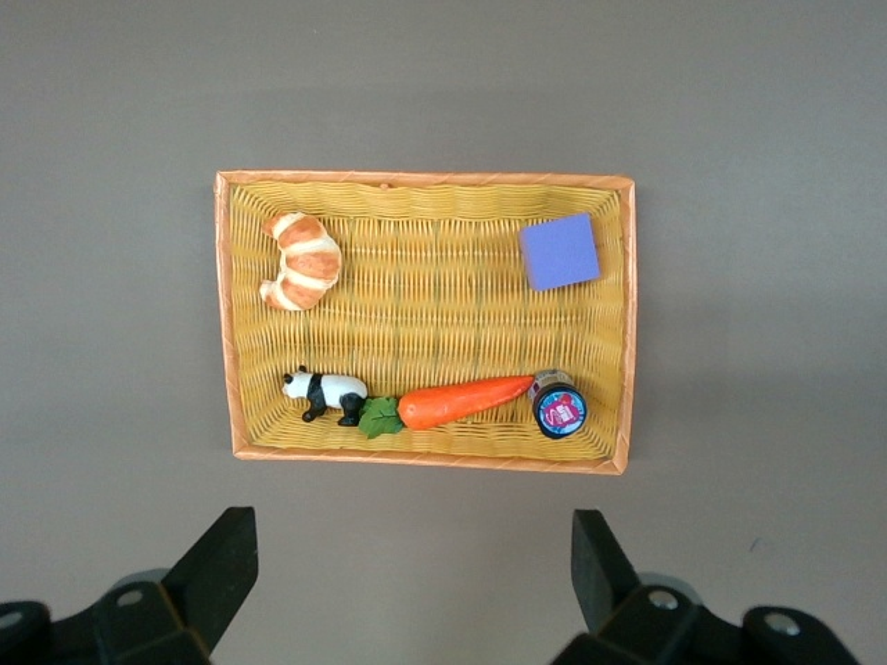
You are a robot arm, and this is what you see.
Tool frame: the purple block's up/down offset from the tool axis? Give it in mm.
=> up by 114 millimeters
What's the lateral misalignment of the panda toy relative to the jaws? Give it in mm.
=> left by 107 millimeters
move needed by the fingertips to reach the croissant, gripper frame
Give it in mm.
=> left by 125 millimeters, up by 114 millimeters and forward by 370 millimeters
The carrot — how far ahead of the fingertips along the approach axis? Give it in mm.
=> 387 millimeters
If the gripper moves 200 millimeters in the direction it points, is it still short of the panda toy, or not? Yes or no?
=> yes
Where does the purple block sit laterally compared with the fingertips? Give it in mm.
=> right by 112 millimeters
